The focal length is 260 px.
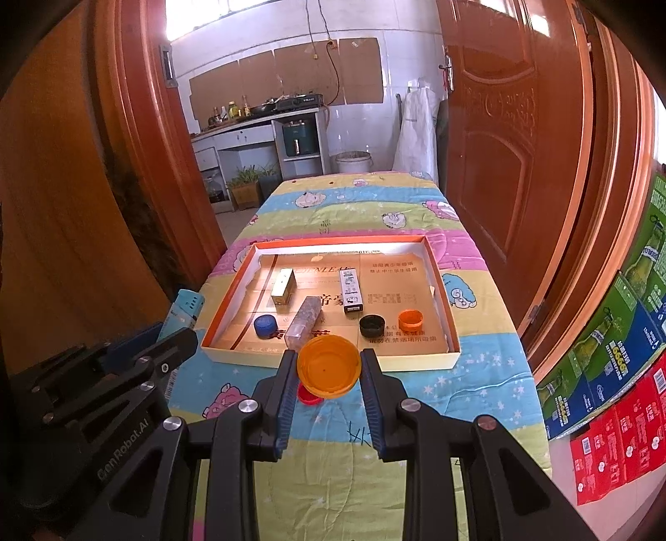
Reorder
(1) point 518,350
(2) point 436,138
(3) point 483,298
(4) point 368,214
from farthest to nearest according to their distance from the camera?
1. (2) point 436,138
2. (4) point 368,214
3. (3) point 483,298
4. (1) point 518,350

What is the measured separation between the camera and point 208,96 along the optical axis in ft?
5.600

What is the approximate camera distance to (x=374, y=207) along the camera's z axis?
56.4 centimetres

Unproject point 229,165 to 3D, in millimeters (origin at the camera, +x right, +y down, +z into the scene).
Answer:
(-865, -1071, 1866)

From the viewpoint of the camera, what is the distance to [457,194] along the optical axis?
3.478 ft

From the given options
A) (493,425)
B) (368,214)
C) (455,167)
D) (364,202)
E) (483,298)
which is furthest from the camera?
(455,167)

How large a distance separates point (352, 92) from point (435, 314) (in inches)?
86.97

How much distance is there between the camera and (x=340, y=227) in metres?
0.509

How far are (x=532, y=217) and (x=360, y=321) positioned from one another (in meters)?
0.637

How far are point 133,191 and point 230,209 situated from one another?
1.930 meters

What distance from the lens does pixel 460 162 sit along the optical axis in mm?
947

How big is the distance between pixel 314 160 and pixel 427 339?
1.935 m

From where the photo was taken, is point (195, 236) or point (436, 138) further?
point (436, 138)

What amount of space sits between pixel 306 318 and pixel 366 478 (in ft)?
0.624

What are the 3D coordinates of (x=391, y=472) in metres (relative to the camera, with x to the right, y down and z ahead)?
(0.056, 0.167, 0.187)

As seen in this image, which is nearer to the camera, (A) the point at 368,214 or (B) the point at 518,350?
(B) the point at 518,350

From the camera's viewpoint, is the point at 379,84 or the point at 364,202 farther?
the point at 379,84

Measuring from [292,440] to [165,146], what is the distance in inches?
18.34

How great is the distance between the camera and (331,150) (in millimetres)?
2042

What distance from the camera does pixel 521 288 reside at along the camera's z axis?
64.2cm

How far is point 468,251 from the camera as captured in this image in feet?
1.345

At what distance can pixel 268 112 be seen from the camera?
1.486m

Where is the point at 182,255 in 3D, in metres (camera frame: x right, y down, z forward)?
(-0.265, -0.063, 0.400)
